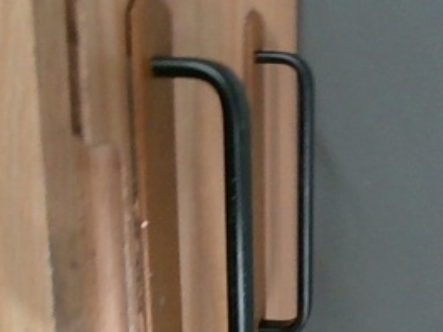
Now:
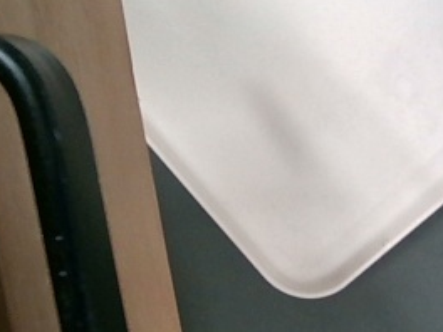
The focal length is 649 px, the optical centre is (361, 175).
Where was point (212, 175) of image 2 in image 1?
out of view
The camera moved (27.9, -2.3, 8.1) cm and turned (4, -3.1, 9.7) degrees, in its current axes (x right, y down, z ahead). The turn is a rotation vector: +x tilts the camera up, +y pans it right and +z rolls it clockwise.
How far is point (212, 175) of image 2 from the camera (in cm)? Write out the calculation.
Same point in image 1: out of view, so can't triangulate
Estimated depth ≈ 38.9 cm
